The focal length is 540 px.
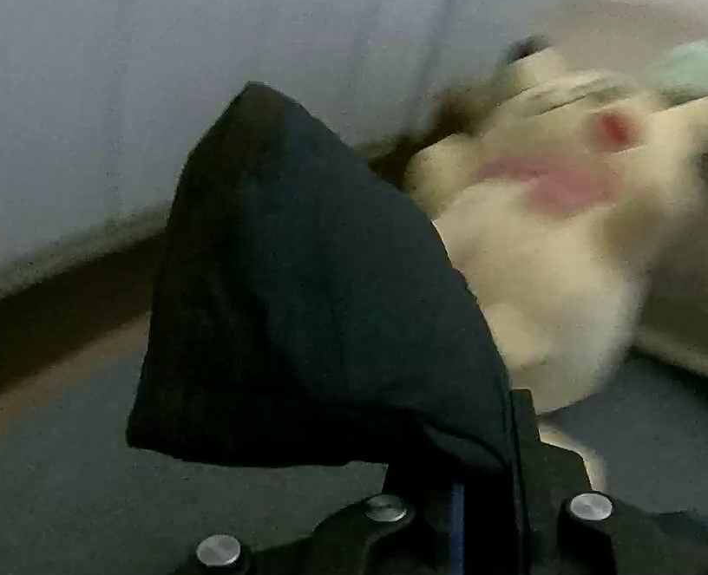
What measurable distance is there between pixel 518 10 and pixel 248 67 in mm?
959

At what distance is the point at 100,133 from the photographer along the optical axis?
0.943 m

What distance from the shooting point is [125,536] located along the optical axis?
0.261 m

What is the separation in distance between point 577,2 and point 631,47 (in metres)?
0.113

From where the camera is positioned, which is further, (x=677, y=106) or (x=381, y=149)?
(x=381, y=149)

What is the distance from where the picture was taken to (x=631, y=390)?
0.448 m

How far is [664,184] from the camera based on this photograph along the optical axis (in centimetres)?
32.7

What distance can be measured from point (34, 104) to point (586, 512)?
993 millimetres

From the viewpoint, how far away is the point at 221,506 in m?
0.294

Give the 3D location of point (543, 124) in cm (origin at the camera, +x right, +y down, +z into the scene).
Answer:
(14.1, -12.5, 37.4)

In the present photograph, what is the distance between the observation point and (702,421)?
1.399 feet

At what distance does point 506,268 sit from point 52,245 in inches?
38.88

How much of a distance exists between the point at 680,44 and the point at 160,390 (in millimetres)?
622

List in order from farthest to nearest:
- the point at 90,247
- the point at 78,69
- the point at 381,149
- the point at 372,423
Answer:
1. the point at 381,149
2. the point at 90,247
3. the point at 78,69
4. the point at 372,423

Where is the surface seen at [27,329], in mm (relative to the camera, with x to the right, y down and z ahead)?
(-721, 97, 998)

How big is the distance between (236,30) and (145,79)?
24.1cm

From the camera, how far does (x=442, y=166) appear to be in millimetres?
428

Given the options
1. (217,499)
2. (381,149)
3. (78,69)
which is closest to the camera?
(217,499)

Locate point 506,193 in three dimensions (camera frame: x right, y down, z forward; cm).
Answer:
(10.7, -6.7, 36.5)

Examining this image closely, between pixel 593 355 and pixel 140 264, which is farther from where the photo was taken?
pixel 140 264

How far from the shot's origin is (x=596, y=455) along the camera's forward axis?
1.236ft

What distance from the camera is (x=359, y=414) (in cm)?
7.7
